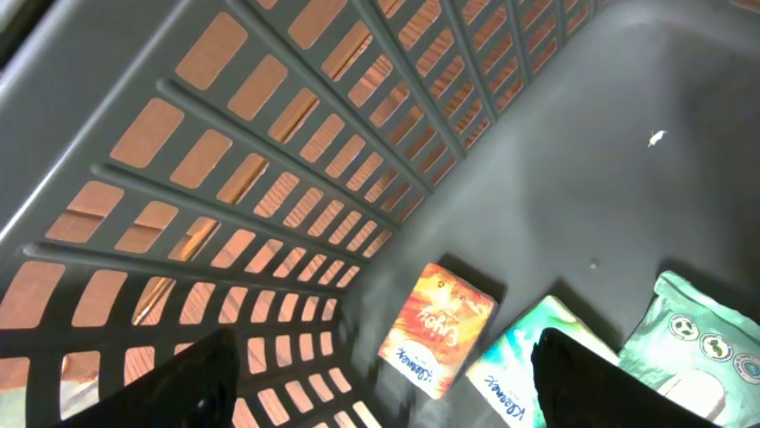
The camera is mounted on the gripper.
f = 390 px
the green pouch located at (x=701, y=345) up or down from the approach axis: Down.
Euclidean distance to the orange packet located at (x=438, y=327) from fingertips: 166 mm.
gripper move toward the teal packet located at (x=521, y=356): Right 84 mm, down 106 mm and forward 99 mm.
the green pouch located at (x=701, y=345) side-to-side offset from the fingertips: Right 164 mm.
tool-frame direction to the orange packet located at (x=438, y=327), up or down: Down.
